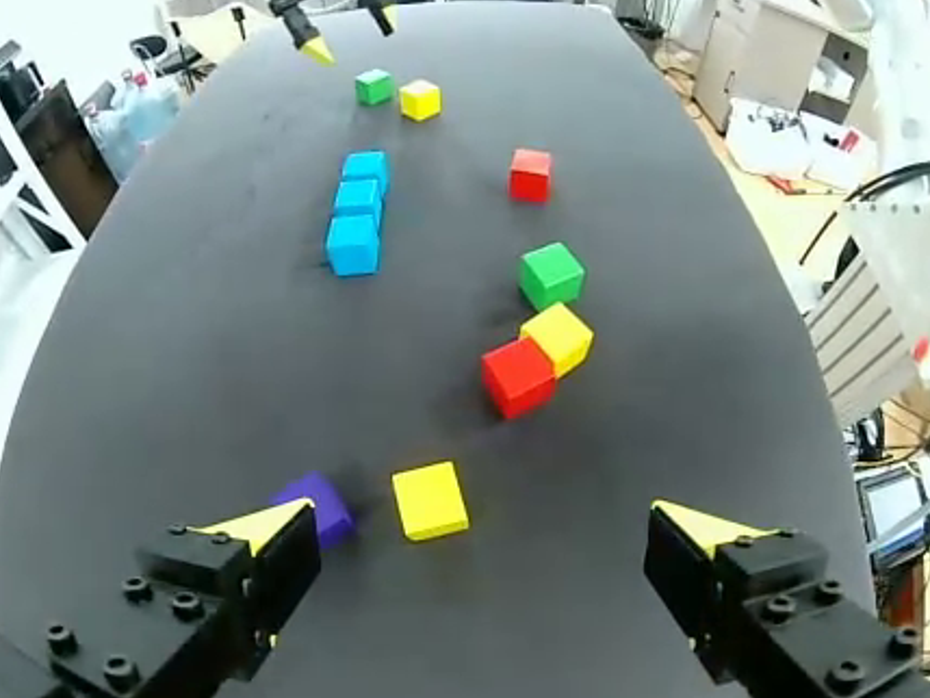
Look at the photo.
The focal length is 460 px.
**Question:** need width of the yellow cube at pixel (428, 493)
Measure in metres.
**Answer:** Approximately 0.029 m.

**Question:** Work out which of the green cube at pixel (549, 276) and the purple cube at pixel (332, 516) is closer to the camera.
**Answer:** It's the purple cube.

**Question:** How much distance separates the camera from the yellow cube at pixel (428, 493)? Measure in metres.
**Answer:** Close to 0.211 m.

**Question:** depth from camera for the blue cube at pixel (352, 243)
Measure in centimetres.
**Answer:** Roughly 29.5 cm from the viewpoint.

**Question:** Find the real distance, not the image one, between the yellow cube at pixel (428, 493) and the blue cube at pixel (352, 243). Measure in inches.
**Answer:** Close to 6.8 in.

